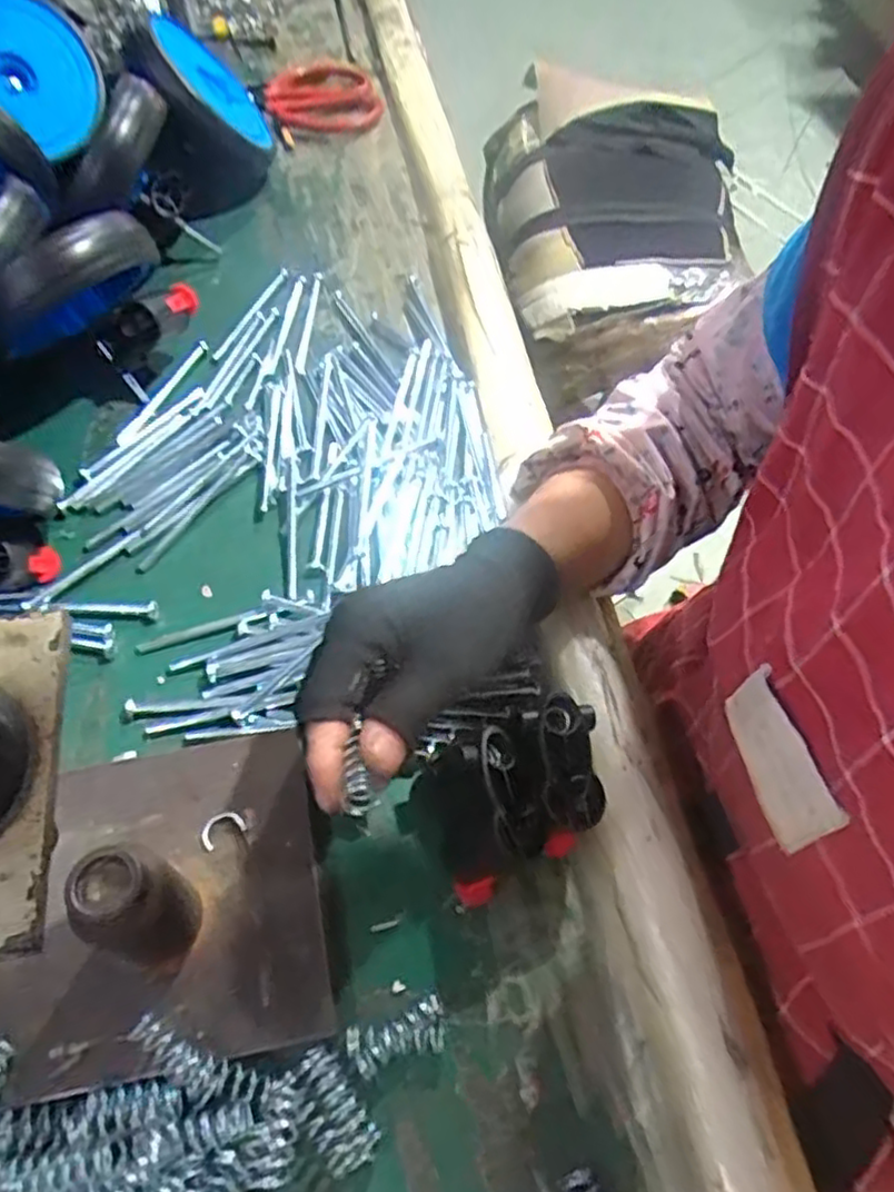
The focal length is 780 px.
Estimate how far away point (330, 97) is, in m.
0.717
